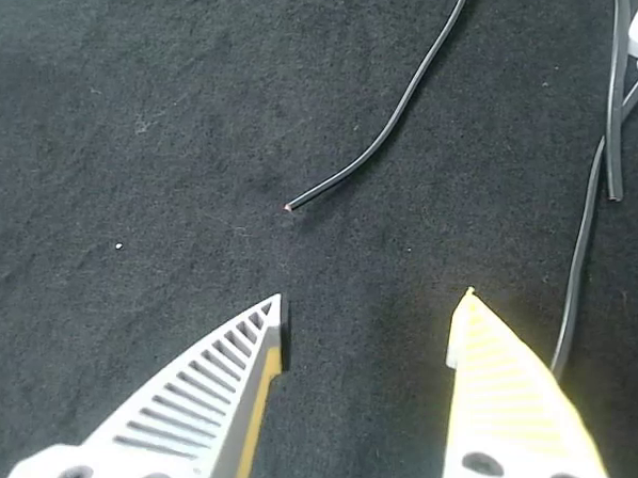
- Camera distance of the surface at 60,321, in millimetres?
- ~184 millimetres
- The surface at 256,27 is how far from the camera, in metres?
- ~0.210 metres
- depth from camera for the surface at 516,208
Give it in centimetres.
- ~17.2 centimetres
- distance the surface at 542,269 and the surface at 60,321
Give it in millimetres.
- ~175 millimetres
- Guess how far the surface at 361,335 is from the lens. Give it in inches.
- ~6.6 inches
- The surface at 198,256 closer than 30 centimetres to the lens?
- Yes
